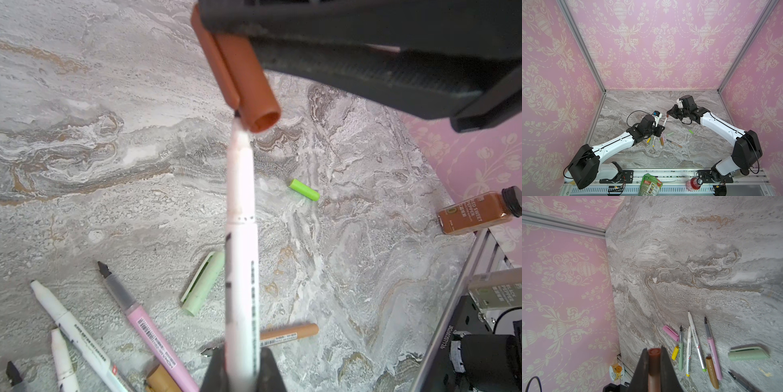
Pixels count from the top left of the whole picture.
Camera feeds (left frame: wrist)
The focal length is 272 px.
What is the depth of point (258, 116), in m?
0.073
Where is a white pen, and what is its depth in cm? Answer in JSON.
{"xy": [240, 262], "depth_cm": 7.8}
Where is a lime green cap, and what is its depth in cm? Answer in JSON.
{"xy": [303, 190], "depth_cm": 33.0}
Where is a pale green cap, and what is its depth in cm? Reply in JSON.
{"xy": [202, 281], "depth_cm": 23.5}
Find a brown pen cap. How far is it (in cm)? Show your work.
Position in the image: (246, 75)
Opposite edges: (213, 75), (256, 55)
Apparent size = sqrt((256 - 213)^2 + (75 - 55)^2) = 47 px
Physical size: about 1.3 cm
Depth = focal length * physical size / apparent size = 272 * 1.3 / 47 = 7.5 cm
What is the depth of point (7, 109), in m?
0.215
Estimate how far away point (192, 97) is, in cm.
30.7
